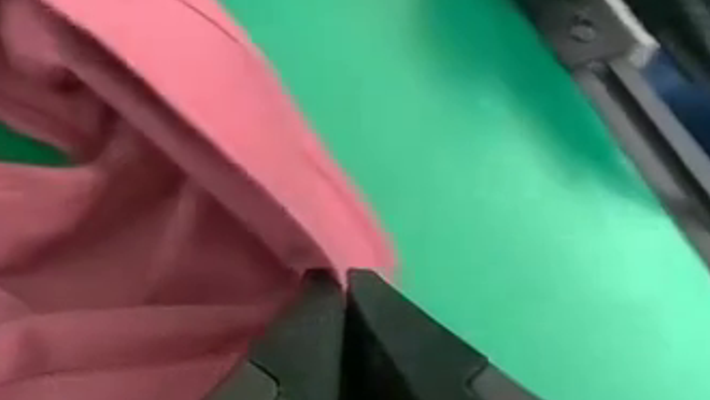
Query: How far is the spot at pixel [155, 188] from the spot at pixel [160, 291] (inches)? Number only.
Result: 0.9
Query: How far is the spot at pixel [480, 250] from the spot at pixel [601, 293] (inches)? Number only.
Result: 1.1
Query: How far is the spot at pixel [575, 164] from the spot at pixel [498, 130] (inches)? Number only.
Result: 0.8
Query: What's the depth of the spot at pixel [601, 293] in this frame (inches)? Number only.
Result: 6.8
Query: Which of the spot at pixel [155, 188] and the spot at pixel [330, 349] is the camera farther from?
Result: spot at pixel [155, 188]
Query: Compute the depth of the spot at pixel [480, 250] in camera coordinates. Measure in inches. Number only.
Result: 6.7
